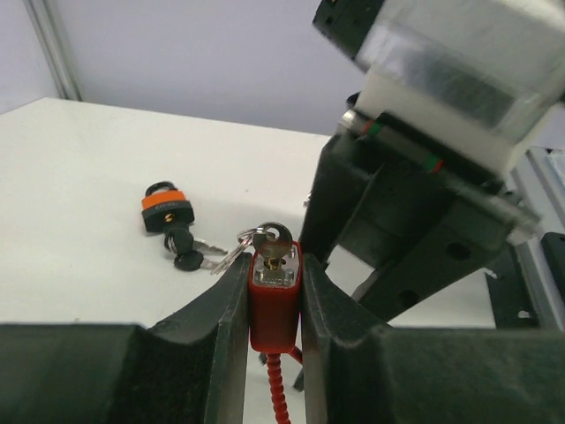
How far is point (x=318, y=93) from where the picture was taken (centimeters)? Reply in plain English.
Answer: The range from the camera to point (x=318, y=93) is 52.3 cm.
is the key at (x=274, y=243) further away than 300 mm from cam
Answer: No.
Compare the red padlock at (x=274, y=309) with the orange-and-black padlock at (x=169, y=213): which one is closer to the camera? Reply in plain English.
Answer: Looking at the red padlock at (x=274, y=309) and the orange-and-black padlock at (x=169, y=213), what sits nearer the lens is the red padlock.
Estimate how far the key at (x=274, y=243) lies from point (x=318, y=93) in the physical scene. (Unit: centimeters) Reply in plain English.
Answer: Measured point to point, point (x=318, y=93) and the key at (x=274, y=243) are 44.7 cm apart.
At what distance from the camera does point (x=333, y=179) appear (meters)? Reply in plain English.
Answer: The z-distance from the camera to point (x=333, y=179) is 0.126 m.
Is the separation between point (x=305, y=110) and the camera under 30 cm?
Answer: No.
